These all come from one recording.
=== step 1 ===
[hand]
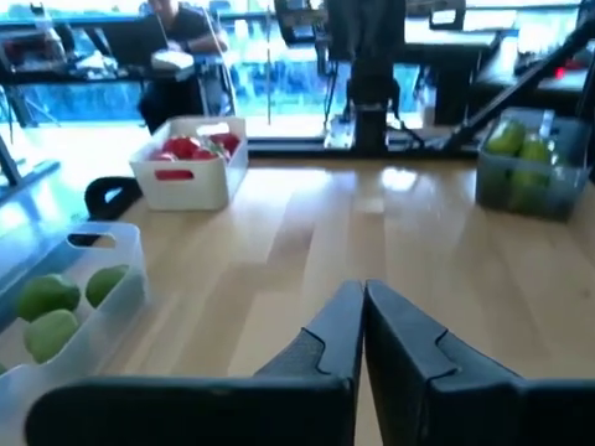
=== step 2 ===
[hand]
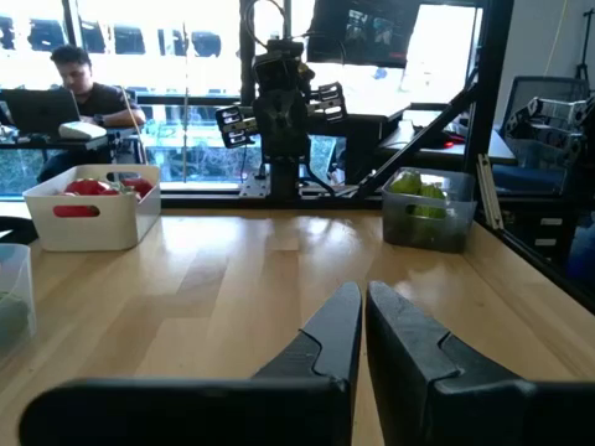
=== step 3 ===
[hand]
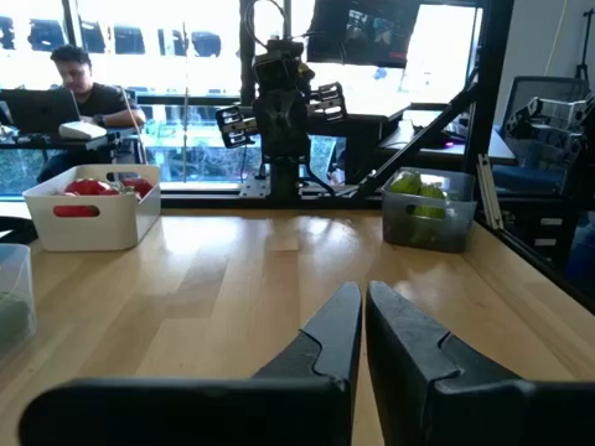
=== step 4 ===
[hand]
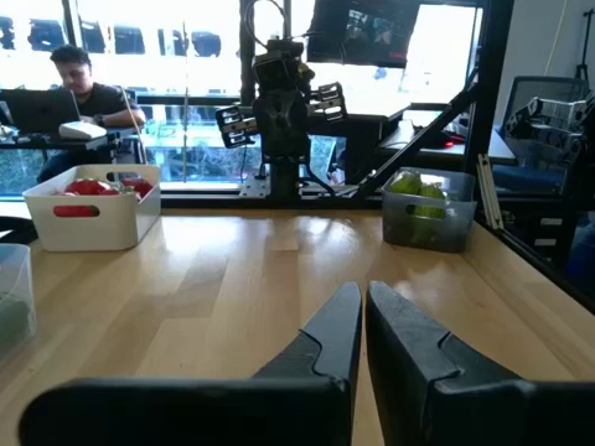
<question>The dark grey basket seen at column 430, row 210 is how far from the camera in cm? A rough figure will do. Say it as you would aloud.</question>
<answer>Fifty-seven centimetres.</answer>
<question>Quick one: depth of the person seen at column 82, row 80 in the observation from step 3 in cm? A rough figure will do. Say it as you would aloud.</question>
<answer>Two hundred forty-nine centimetres.</answer>
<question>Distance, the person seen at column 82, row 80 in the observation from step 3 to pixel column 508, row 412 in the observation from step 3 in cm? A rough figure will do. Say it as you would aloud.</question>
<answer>Two hundred ninety-one centimetres.</answer>
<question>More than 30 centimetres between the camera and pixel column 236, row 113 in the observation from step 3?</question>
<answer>Yes.</answer>
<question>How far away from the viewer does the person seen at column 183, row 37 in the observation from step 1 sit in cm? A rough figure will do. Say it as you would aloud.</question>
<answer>Two hundred sixty-two centimetres.</answer>
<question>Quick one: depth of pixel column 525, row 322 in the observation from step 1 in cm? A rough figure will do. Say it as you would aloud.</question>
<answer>Thirty-seven centimetres.</answer>
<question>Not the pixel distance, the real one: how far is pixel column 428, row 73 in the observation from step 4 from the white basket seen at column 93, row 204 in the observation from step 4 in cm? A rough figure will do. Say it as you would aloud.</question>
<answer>Three hundred forty-seven centimetres.</answer>
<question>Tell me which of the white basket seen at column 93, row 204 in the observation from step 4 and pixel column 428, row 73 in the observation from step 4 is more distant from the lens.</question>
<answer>Pixel column 428, row 73 in the observation from step 4.</answer>
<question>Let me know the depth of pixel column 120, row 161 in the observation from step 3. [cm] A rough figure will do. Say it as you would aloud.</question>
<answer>Two hundred sixty-four centimetres.</answer>
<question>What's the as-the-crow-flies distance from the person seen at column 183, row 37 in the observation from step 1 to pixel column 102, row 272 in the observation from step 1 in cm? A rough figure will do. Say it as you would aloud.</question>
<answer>Two hundred fifty-eight centimetres.</answer>
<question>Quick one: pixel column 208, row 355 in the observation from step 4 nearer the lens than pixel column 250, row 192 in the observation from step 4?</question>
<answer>Yes.</answer>
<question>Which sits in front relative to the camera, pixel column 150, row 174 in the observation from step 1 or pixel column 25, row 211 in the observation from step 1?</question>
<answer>Pixel column 150, row 174 in the observation from step 1.</answer>
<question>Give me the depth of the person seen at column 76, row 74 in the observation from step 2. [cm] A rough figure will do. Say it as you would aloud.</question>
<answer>Two hundred forty-seven centimetres.</answer>
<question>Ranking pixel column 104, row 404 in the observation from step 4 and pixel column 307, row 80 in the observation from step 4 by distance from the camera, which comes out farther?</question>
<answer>Pixel column 307, row 80 in the observation from step 4.</answer>
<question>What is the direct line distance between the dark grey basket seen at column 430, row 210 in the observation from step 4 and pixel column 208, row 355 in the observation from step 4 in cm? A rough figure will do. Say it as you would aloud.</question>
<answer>Thirty-seven centimetres.</answer>
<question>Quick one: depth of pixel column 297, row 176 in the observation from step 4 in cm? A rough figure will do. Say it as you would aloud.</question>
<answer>Seventy-six centimetres.</answer>
